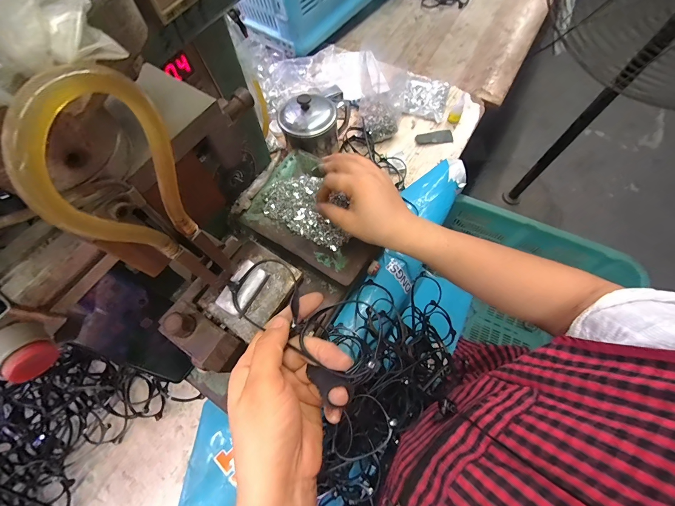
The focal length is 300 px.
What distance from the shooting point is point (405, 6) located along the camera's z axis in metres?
1.061

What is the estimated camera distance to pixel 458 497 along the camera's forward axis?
219 mm

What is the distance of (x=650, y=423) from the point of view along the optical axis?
7.27 inches

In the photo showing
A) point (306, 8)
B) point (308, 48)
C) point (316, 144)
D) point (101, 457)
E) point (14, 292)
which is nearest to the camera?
point (14, 292)

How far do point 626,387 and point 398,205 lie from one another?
0.248m

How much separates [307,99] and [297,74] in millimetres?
220

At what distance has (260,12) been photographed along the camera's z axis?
702 millimetres

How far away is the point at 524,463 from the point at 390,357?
193 millimetres

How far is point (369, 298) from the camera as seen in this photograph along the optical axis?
466 mm

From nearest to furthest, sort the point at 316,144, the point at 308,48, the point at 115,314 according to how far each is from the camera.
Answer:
the point at 115,314 < the point at 316,144 < the point at 308,48

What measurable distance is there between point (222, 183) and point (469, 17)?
4.303ft

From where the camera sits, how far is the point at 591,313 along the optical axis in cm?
29.3

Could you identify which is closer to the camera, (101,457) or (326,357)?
(326,357)

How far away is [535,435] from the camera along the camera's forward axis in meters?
0.226

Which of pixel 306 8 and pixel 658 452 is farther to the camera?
pixel 306 8

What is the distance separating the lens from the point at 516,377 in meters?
0.290

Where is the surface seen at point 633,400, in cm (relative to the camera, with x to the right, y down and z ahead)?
(19.6, 9.8, 20.1)

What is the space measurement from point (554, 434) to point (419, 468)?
11.6 centimetres

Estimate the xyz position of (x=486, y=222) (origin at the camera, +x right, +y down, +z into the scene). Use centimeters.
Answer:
(63.4, -13.1, 128.7)

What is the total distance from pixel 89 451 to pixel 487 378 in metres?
0.517

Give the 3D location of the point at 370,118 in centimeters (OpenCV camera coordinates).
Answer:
(6.7, -27.2, 61.2)

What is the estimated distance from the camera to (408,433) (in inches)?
13.52
